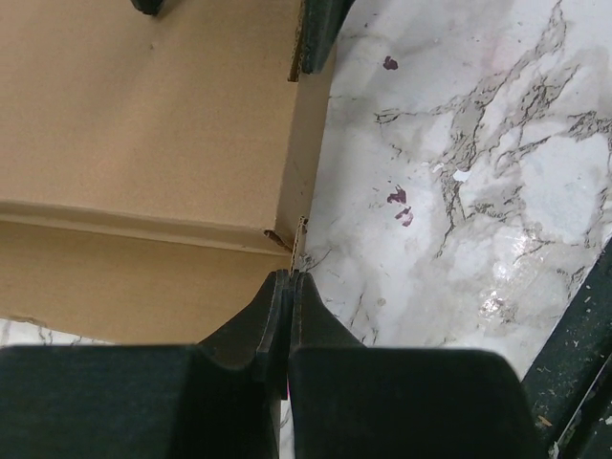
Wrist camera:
the depth at the spot at pixel column 355, row 190?
0.20 m
the depth at the spot at pixel column 141, row 240?
0.18 m
the depth at the spot at pixel column 364, row 130?
0.20 m
